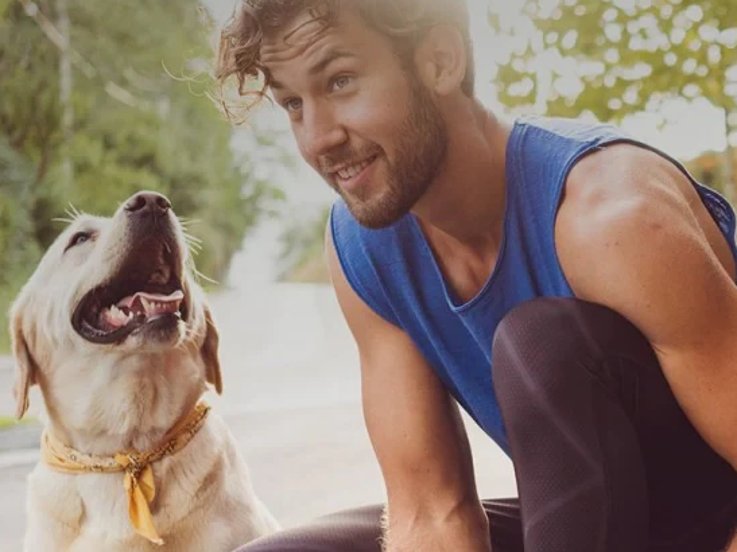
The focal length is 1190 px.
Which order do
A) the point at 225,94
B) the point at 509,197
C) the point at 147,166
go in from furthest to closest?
the point at 147,166 → the point at 225,94 → the point at 509,197

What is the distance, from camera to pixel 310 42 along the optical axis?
6.24ft

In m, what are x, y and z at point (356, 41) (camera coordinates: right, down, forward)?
(-0.02, -0.38, 1.91)

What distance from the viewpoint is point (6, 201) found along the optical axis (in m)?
16.0

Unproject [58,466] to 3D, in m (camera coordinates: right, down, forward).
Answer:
(-0.66, 0.41, 2.58)

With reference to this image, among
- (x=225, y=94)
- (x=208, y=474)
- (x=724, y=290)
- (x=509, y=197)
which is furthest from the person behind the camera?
(x=208, y=474)

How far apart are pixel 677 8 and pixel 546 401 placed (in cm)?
674

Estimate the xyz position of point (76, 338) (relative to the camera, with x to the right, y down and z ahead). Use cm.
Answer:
(-67, 14, 276)

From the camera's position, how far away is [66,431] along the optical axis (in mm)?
2691

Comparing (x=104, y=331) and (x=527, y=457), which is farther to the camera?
(x=104, y=331)

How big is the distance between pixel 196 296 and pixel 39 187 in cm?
1505

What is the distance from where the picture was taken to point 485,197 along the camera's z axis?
193cm

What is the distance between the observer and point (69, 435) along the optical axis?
8.81 ft

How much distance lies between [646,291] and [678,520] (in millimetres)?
438

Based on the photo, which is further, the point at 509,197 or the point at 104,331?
the point at 104,331

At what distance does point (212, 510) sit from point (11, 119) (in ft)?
52.7

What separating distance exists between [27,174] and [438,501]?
15834 mm

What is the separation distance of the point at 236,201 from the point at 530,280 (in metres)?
23.7

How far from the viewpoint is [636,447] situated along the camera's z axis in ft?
5.32

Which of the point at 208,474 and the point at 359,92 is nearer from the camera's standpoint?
the point at 359,92

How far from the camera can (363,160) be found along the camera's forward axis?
1.91 metres

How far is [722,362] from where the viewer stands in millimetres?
1556

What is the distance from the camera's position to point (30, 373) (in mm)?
2802
